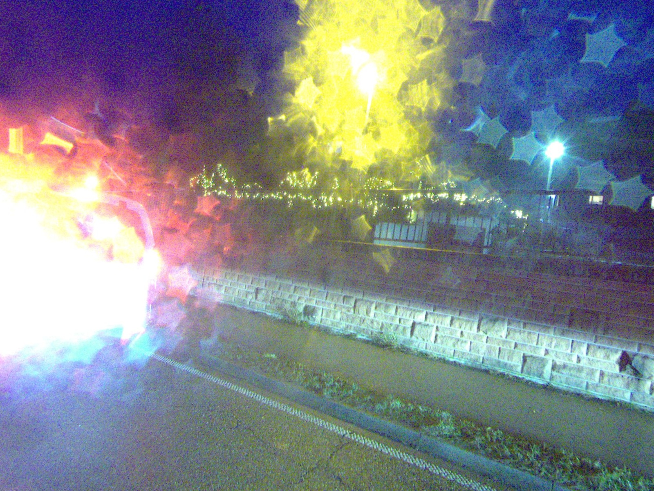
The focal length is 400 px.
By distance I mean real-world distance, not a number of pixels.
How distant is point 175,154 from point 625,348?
36.6 m

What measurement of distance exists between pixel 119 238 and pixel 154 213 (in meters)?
0.54

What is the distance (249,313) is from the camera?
8.57 metres

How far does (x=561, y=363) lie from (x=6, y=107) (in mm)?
6831

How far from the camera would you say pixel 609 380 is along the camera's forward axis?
529cm

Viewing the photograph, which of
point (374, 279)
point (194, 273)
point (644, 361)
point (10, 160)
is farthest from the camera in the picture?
point (194, 273)

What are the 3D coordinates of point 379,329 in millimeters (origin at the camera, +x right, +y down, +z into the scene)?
(932, 1427, 7058)

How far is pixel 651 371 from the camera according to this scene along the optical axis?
5067mm

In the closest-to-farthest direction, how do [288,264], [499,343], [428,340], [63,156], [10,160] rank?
[10,160], [63,156], [499,343], [428,340], [288,264]

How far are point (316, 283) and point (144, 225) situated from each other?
13.1 ft

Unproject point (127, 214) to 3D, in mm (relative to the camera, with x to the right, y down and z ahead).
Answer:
(-2139, -317, 4321)

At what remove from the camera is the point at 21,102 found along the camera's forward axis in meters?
3.39

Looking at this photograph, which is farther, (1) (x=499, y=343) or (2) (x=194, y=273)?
(2) (x=194, y=273)

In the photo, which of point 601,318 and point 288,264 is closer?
point 601,318

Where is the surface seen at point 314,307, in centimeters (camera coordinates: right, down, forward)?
(-25, 117, 780)

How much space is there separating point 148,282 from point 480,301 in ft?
15.6

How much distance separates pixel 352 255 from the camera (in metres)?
7.55

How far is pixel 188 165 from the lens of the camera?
3834cm

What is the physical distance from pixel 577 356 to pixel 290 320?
191 inches

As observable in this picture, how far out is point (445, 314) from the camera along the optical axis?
6540 millimetres

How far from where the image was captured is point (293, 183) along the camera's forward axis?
20658mm

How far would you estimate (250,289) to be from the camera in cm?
873

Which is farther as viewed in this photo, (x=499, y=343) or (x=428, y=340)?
(x=428, y=340)
